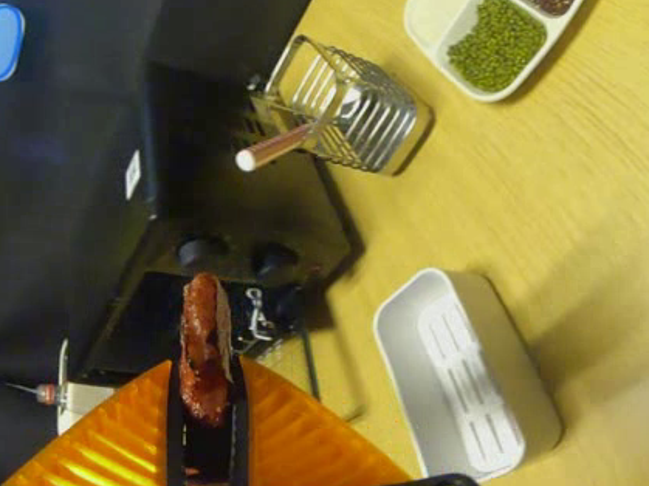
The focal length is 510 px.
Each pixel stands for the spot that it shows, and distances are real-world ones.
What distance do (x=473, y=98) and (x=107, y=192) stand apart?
36.4cm

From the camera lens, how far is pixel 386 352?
33.8 centimetres

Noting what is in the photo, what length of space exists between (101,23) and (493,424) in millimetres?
614

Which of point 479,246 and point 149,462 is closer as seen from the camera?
point 149,462

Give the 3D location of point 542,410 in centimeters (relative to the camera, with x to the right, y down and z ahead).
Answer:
(13.5, 11.7, 26.0)

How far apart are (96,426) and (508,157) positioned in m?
0.307

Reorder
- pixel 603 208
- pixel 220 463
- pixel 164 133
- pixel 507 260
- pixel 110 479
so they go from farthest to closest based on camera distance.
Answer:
pixel 164 133
pixel 507 260
pixel 603 208
pixel 220 463
pixel 110 479

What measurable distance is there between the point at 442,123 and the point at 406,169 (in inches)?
2.16

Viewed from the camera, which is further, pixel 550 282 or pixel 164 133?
pixel 164 133

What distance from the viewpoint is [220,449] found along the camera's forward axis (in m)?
0.110

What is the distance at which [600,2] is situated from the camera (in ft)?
0.816

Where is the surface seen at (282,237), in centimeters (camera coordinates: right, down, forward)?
(-3.2, -0.5, 38.8)

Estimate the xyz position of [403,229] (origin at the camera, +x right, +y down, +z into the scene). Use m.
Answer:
(0.066, -0.011, 0.409)

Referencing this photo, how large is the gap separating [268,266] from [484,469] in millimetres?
244

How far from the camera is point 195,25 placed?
535 mm

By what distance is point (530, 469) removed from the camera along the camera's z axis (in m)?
0.267

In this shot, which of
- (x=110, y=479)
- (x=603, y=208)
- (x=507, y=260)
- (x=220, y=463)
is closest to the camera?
(x=110, y=479)

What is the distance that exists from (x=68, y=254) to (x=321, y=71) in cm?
61.1

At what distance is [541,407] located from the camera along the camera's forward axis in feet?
0.856

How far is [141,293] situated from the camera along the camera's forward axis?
1.331 ft

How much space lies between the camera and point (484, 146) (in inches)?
13.46

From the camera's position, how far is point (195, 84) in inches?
18.05

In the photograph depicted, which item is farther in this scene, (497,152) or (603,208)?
(497,152)
